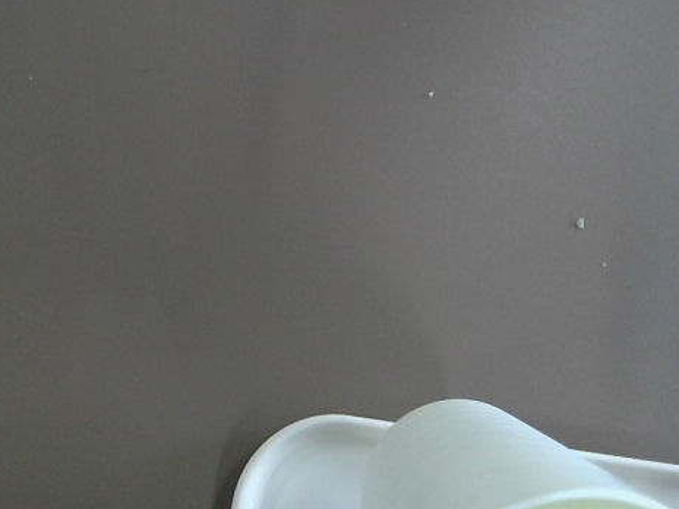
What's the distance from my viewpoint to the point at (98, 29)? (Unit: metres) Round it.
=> 0.26
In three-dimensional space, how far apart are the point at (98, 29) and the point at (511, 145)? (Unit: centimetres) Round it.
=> 17
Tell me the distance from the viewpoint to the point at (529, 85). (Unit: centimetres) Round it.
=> 28
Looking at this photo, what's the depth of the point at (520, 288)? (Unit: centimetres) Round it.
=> 27
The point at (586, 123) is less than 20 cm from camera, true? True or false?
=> false
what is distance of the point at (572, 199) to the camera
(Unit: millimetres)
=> 279
